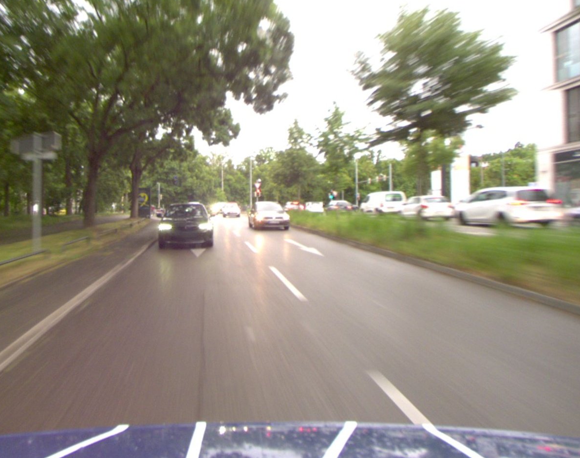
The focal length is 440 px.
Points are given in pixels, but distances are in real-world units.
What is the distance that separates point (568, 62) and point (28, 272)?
109 ft

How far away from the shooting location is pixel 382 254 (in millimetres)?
12717

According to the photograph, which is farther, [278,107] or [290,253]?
[278,107]

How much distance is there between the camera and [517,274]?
8.12m

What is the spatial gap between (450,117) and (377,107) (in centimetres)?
205

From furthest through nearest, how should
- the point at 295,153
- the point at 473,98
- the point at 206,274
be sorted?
1. the point at 295,153
2. the point at 473,98
3. the point at 206,274

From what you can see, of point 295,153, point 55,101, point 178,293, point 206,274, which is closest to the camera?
point 178,293

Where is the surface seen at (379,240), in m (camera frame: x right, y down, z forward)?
(2.38, 0.29, 13.77)

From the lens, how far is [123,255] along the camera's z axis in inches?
475

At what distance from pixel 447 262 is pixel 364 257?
111 inches

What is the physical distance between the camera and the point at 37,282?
25.7ft

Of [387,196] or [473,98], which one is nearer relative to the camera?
[473,98]

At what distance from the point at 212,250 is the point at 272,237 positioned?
4663 mm

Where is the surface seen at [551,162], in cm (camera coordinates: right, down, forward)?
(1595, -434, 3186)

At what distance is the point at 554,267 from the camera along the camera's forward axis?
7545 millimetres

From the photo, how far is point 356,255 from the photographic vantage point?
13.1 m

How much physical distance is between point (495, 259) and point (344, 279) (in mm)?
2695

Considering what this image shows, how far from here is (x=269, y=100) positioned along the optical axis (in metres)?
19.2

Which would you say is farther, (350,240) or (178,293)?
(350,240)

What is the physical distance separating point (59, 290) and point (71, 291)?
0.75 feet

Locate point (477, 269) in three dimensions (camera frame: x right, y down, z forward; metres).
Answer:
(3.26, 0.70, 9.05)

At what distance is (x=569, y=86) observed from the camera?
30.4 metres

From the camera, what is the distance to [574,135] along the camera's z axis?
30.5 metres
